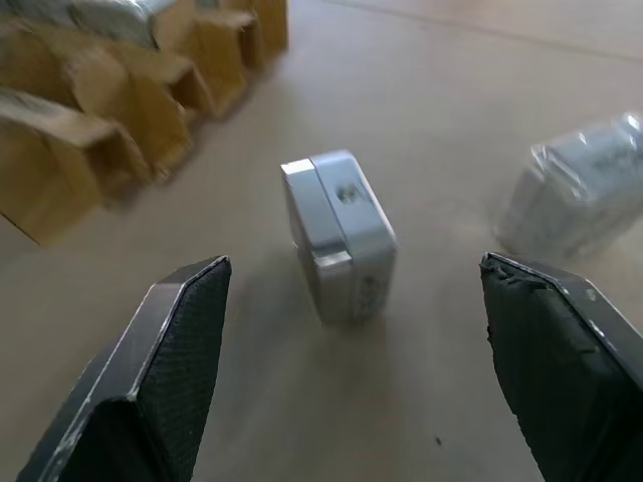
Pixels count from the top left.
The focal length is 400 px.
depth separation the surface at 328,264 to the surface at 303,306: 26mm
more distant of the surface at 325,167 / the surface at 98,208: the surface at 98,208
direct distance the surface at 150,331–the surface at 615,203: 132mm
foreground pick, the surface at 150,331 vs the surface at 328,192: the surface at 150,331
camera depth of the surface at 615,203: 118mm
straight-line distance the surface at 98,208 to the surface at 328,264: 110mm
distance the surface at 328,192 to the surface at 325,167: 11mm
